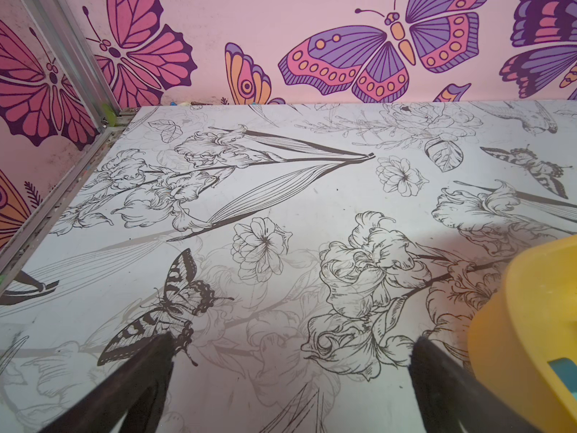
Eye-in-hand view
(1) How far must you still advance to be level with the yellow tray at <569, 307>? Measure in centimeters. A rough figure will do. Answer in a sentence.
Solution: Projected onto the approach axis, the distance from the fingertips to the yellow tray at <569, 307> comes to 7 centimeters.
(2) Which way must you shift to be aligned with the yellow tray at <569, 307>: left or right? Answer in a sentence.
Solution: Relative to the end effector, the yellow tray at <569, 307> falls on the right.
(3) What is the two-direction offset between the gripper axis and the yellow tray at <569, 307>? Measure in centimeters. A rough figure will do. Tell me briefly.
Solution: It's 20 centimeters right and 5 centimeters down.
